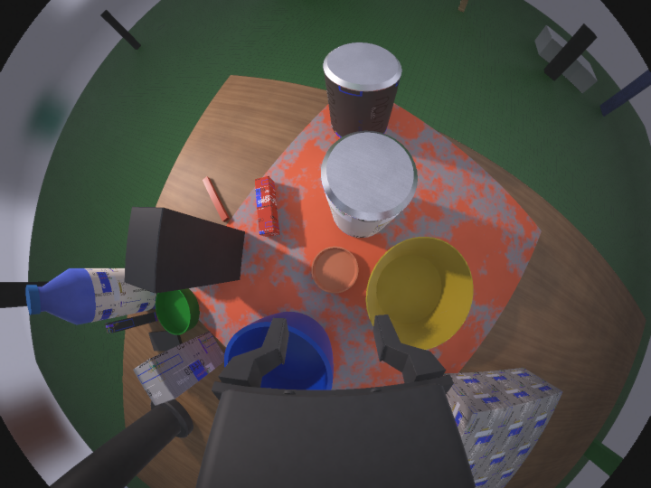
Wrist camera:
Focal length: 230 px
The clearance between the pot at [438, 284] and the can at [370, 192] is 2.0 centimetres.
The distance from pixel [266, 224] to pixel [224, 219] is 6.8 centimetres.
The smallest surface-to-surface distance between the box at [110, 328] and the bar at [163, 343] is 1.6 centimetres.
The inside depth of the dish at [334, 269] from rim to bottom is 0.7 centimetres.
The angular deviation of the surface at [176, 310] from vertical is 90°.
